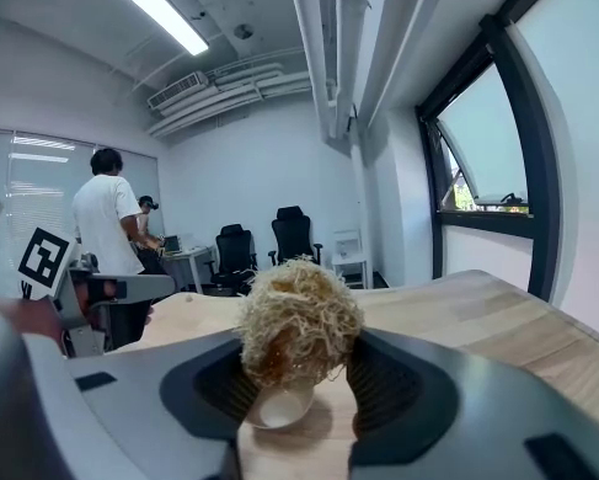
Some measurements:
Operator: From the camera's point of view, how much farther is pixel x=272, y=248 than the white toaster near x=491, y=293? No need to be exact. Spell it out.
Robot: white toaster not found
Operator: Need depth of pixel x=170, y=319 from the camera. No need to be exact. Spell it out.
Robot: fifty-eight centimetres
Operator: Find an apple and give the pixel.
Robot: no apple in this image
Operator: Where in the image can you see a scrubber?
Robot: x=297, y=316
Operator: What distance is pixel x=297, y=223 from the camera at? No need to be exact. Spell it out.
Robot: two hundred fifty centimetres
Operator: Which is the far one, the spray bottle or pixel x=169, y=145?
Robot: not in the image
